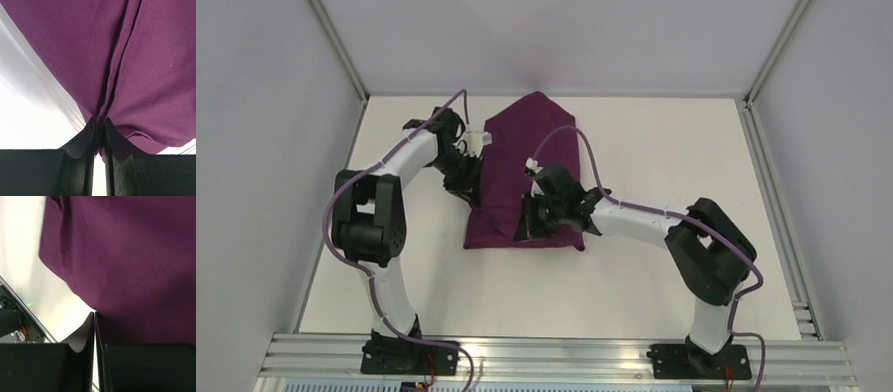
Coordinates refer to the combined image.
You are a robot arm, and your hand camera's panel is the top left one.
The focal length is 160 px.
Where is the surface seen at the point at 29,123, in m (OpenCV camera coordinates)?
(-0.078, 0.030, 0.184)

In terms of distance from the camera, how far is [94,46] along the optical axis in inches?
4.76

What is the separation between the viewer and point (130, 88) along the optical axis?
144 millimetres

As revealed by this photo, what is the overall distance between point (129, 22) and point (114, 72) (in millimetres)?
39

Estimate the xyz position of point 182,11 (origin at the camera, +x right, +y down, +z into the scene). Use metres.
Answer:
(0.065, -0.067, 0.121)

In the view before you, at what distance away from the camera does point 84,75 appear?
131 millimetres

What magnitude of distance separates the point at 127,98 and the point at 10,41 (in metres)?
0.113

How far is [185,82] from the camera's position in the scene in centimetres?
16.2

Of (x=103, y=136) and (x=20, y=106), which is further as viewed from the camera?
(x=20, y=106)

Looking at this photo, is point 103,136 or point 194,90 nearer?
point 103,136

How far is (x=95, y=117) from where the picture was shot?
0.145 meters

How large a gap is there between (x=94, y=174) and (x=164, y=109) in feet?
0.640

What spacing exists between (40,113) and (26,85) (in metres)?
0.038

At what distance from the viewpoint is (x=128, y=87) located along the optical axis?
143 mm

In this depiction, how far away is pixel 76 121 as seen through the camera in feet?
0.674

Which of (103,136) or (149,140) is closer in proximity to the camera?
(103,136)

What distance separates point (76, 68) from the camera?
0.128 metres
